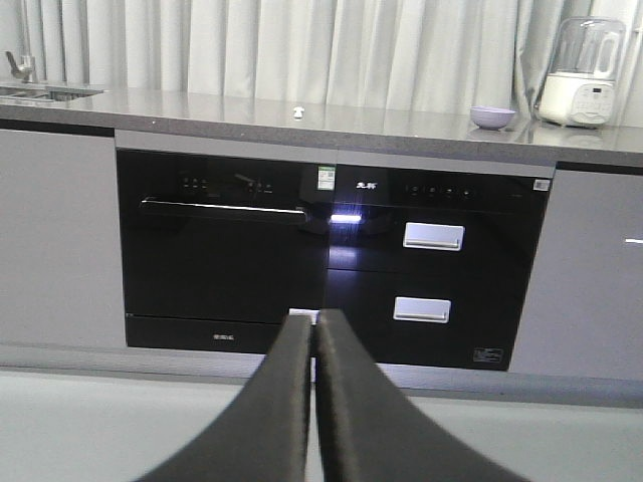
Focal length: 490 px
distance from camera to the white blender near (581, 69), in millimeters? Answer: 1739mm.
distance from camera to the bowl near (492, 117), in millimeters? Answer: 1483mm.
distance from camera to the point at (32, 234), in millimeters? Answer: 1387mm.
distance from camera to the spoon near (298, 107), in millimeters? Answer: 1597mm.
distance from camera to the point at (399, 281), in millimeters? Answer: 1459mm.
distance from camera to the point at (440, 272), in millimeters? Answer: 1450mm.
